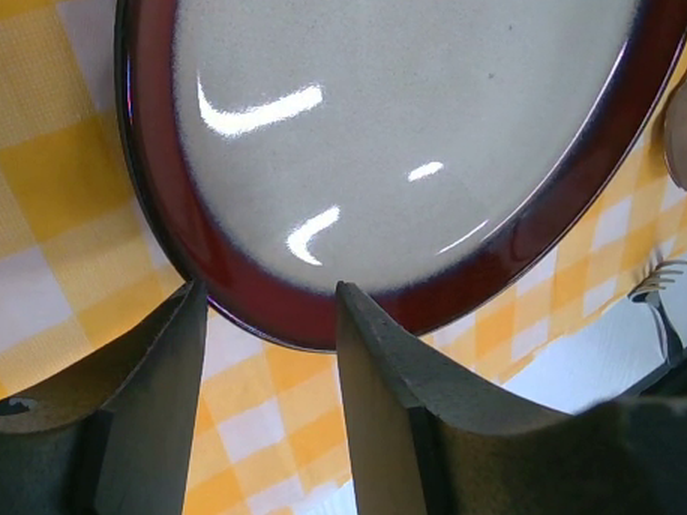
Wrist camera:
How far is it, along the gripper's heading, from the fingertips to the plate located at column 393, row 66? -> 61 millimeters or so.
Does the plate sit on the left-hand side of the gripper in this picture? -> no
Tell me the sideways offset of the thin metal utensil located at column 647, row 293 relative to the end effector. -> Estimate: 225 millimeters to the right.
How deep is the thin metal utensil located at column 647, row 293 relative to the fingertips, in the gripper's pointing direction? -> 110 millimeters in the pointing direction.
